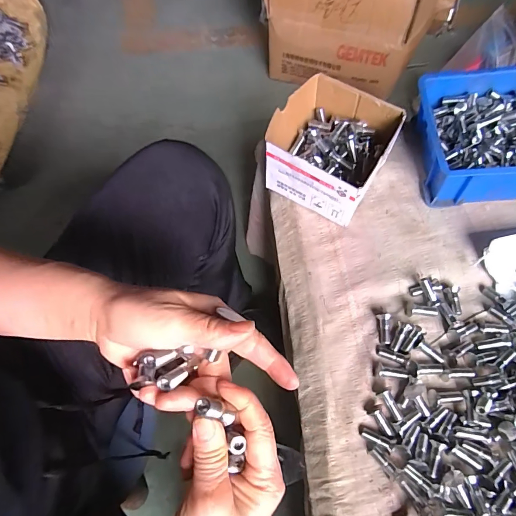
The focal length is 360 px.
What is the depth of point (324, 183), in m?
0.441
